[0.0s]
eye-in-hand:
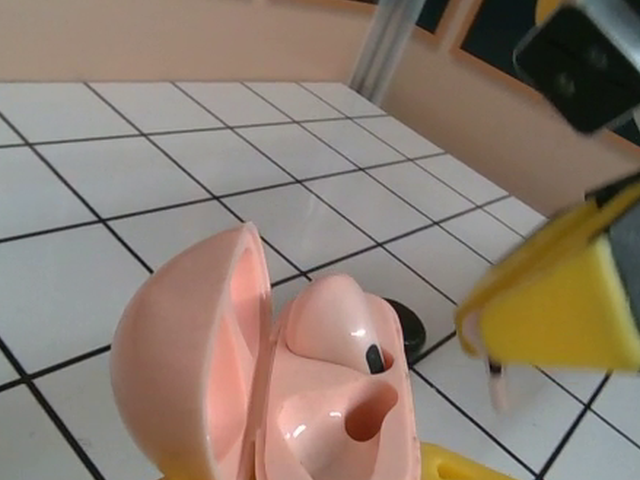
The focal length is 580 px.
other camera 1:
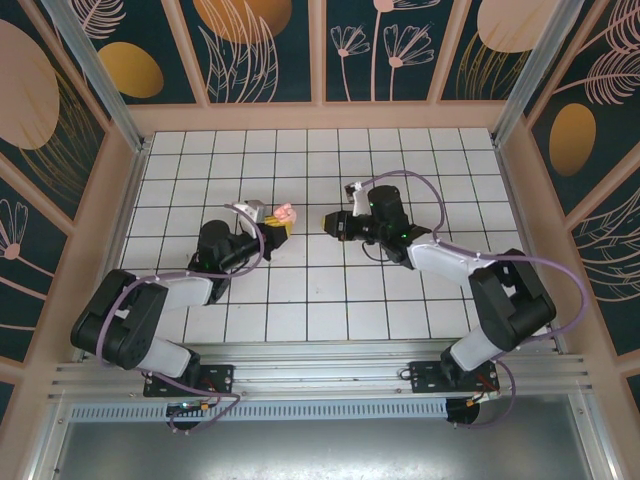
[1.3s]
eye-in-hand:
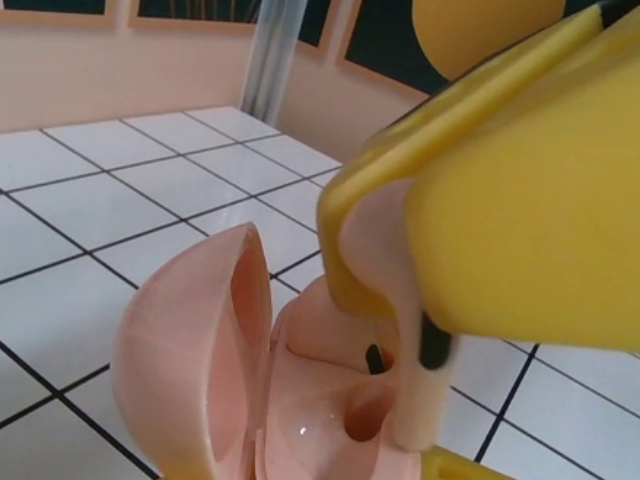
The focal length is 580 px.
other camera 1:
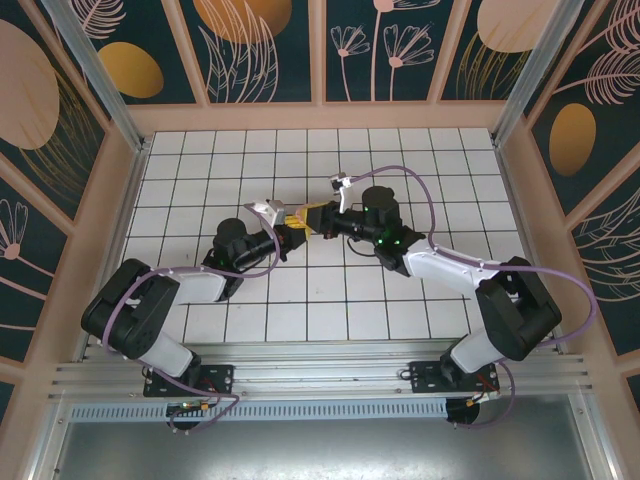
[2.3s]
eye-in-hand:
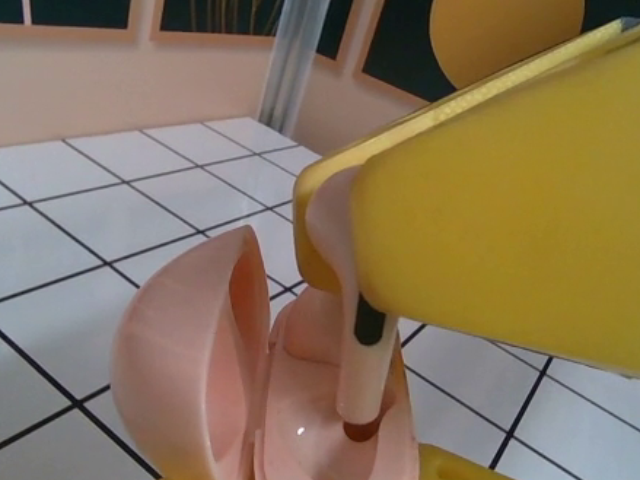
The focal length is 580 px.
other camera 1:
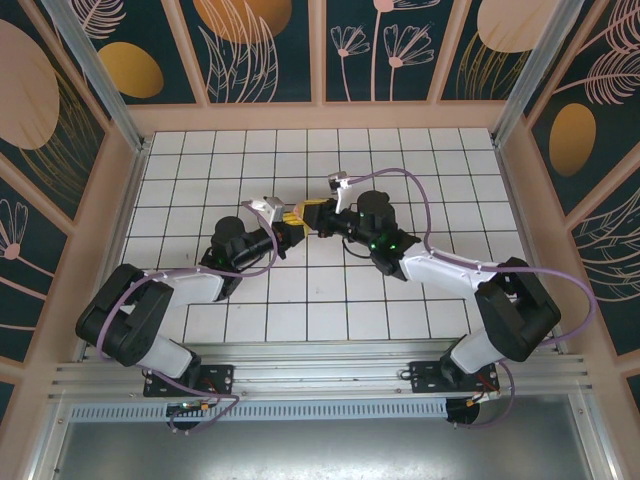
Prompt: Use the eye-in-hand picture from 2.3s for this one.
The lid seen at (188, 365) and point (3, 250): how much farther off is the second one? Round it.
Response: 0.35 m

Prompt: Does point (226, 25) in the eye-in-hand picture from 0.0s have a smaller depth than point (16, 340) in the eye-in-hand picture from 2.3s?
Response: no

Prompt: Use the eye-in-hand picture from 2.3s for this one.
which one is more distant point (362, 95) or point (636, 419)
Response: point (362, 95)

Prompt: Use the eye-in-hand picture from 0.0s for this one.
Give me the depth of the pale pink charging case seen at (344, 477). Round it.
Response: 0.07 m

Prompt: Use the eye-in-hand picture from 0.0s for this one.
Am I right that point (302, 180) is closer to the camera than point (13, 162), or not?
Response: no

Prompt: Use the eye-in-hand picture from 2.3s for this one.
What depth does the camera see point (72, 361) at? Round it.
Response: 0.34 m

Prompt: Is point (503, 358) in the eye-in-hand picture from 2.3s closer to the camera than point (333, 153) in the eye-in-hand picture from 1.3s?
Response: yes

